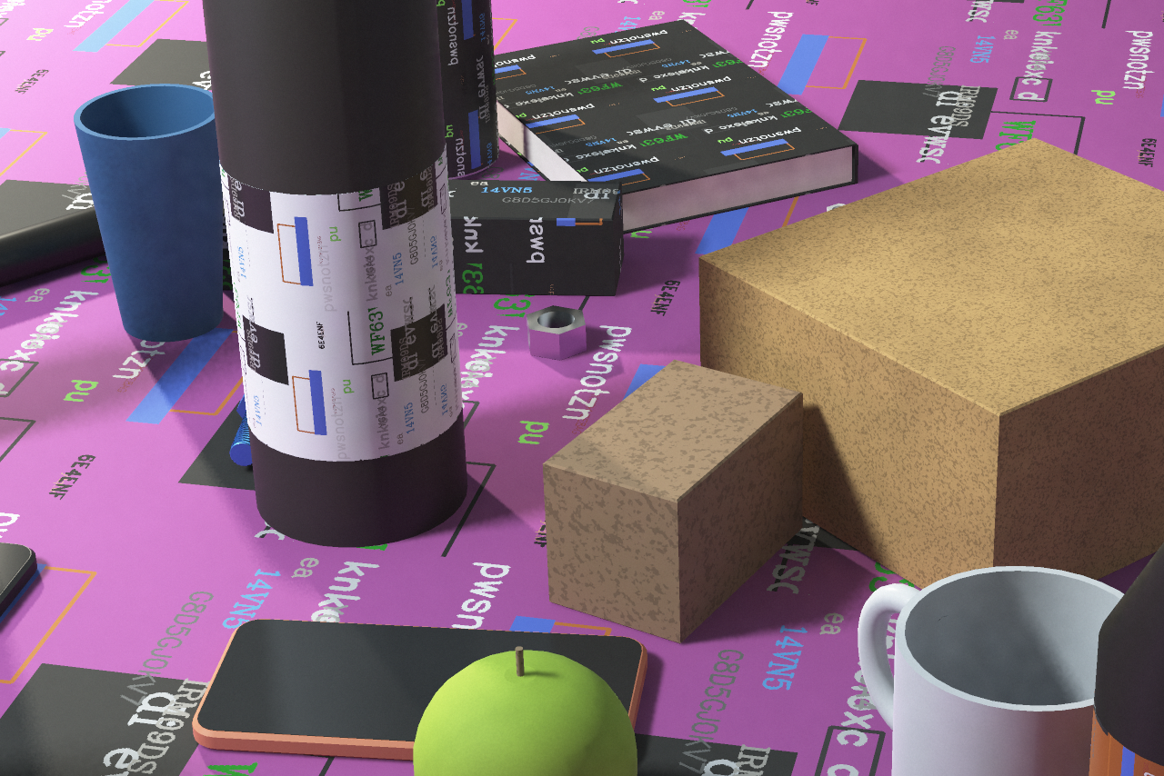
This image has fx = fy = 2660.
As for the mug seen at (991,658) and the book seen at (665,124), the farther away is the book.
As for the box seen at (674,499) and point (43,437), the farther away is point (43,437).
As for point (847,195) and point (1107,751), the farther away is point (847,195).
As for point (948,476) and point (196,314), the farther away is point (196,314).
